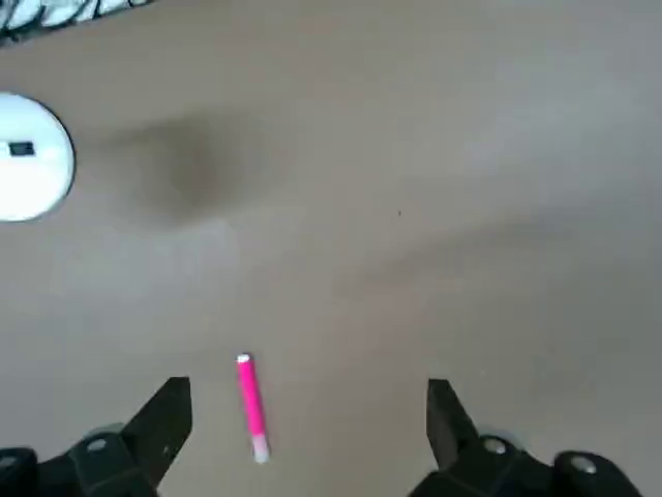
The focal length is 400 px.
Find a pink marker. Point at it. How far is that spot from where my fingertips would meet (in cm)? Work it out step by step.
Where the fingertips would meet: at (311, 384), depth: about 15.6 cm
Pink marker: at (249, 406), depth: about 47.6 cm
Forward = object depth - fingertip depth = 47.6 - 15.6 = 32.0 cm
Right of the fingertips: about -9.1 cm
Down from the fingertips: about 13.0 cm
Total distance = sqrt(forward^2 + right^2 + down^2) = sqrt(32.0^2 + (-9.1)^2 + 13.0^2) = 35.7 cm
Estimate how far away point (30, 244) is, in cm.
46.6
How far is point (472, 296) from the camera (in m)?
0.472
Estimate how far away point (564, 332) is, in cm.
47.6
